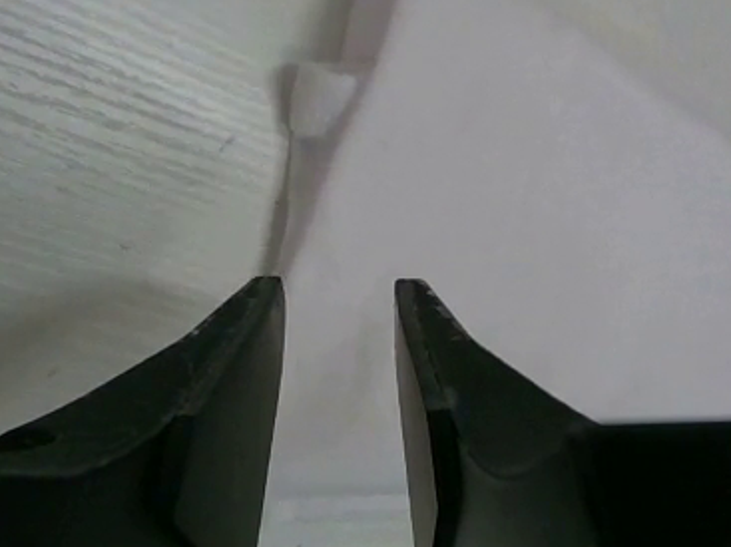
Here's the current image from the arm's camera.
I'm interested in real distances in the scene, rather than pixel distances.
est. distance the spot at [363, 70] to the spot at [433, 217] ... 41 millimeters
est. distance the spot at [353, 370] to the spot at [261, 363] ... 59 millimeters
est. distance the spot at [327, 249] to the spot at [56, 366] ... 63 millimeters
the spot at [355, 150]-the spot at [261, 363] closer to camera ... The spot at [261, 363]
